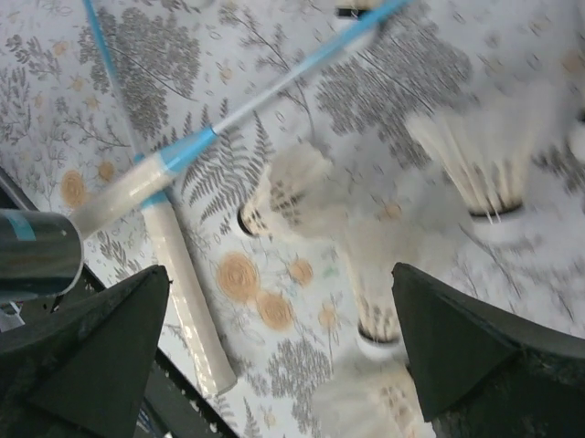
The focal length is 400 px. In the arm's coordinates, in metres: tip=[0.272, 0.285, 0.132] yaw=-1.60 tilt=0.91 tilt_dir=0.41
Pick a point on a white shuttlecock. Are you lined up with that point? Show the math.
White shuttlecock: pixel (481, 140)
Going straight down, the gripper lands at: (372, 238)
Offset right in the image: about 0.064 m
Offset up in the image: about 0.053 m
Image right, in the arm's axes = (cos(yaw), sin(yaw)) = (cos(-1.60), sin(-1.60)) = (-0.029, -1.000)
Image up, in the arm's axes = (-sin(yaw), cos(yaw)) = (1.000, -0.029)
Move = offset right * image right + offset up * image up = 0.064 * (-0.029, -1.000) + 0.053 * (1.000, -0.029) = (0.051, -0.066) m
New position = tip + move = (0.272, 0.285) + (0.051, -0.066) = (0.323, 0.219) m
Distance to move = sqrt(0.051^2 + (-0.066)^2) = 0.083 m
Lined up (within 0.02 m)? 0.083 >= 0.02, so no
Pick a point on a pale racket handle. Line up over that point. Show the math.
Pale racket handle: pixel (217, 379)
Going straight down, the gripper lands at: (372, 238)
Offset right in the image: about -0.116 m
Offset up in the image: about -0.114 m
Image right, in the arm's axes = (cos(yaw), sin(yaw)) = (cos(-1.60), sin(-1.60)) = (-0.029, -1.000)
Image up, in the arm's axes = (-sin(yaw), cos(yaw)) = (1.000, -0.029)
Move = offset right * image right + offset up * image up = -0.116 * (-0.029, -1.000) + (-0.114) * (1.000, -0.029) = (-0.111, 0.119) m
New position = tip + move = (0.272, 0.285) + (-0.111, 0.119) = (0.161, 0.404) m
Distance to move = sqrt((-0.111)^2 + 0.119^2) = 0.163 m
Lined up to begin with (within 0.02 m)? 0.163 >= 0.02, so no
